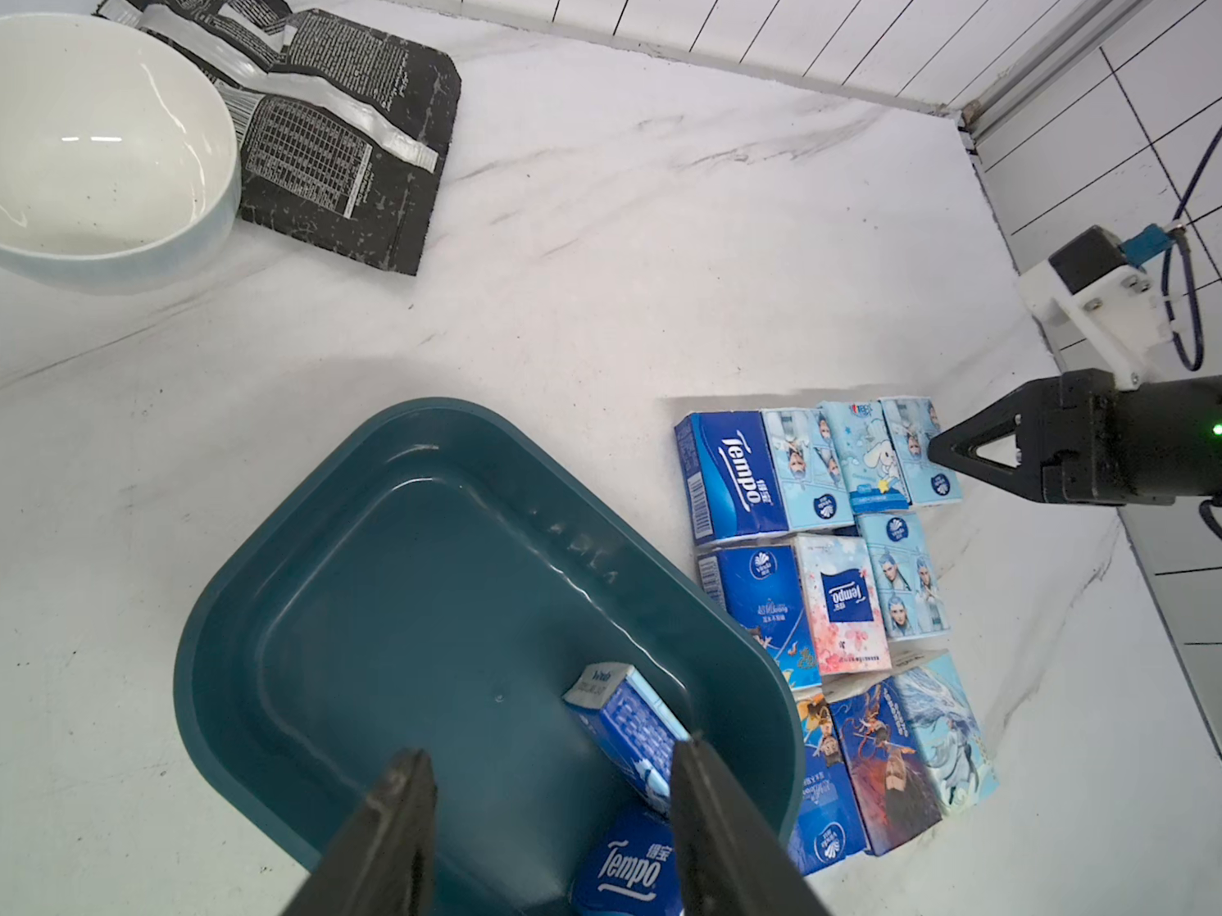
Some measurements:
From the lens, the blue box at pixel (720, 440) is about 33 centimeters away.
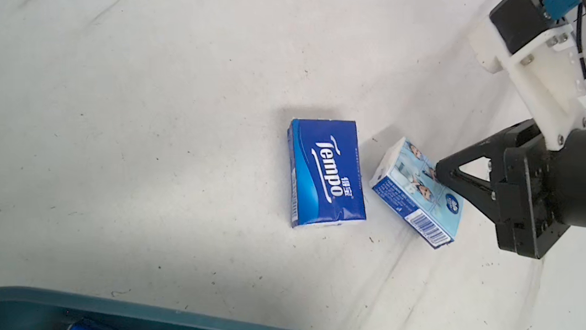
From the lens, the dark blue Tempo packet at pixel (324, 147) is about 27 centimeters away.
